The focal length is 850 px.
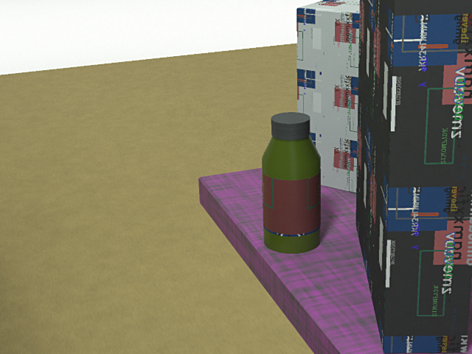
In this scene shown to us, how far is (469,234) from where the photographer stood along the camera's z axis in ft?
1.649

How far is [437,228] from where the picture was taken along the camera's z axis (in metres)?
0.502

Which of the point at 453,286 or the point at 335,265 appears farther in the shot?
the point at 335,265

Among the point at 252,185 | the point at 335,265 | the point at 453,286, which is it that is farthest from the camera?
the point at 252,185

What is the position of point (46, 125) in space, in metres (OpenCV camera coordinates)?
(-0.849, -0.232, 3.802)

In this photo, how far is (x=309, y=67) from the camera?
2.520ft

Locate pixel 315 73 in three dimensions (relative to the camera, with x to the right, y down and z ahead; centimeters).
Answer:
(7.1, -9.3, 76.6)

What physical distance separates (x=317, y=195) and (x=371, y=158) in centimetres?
8.8

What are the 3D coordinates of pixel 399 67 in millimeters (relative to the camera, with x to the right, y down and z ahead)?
(90, -60, 468)

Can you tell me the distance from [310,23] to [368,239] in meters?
0.230

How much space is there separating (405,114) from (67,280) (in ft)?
6.703

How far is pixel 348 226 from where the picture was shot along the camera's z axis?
71.5 cm

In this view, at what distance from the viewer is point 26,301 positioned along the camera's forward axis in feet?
7.571

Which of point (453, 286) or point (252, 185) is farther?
point (252, 185)

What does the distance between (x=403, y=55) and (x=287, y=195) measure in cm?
21.0

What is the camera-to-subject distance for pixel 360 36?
648 mm

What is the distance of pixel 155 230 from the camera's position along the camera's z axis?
2708mm

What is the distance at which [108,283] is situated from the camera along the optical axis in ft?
7.828

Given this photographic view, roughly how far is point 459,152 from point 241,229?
27.1cm

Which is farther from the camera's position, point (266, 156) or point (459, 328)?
point (266, 156)

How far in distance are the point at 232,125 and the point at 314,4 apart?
2.942m

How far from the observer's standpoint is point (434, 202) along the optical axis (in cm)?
49.6

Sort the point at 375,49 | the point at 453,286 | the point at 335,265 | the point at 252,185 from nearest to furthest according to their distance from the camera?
the point at 453,286, the point at 375,49, the point at 335,265, the point at 252,185
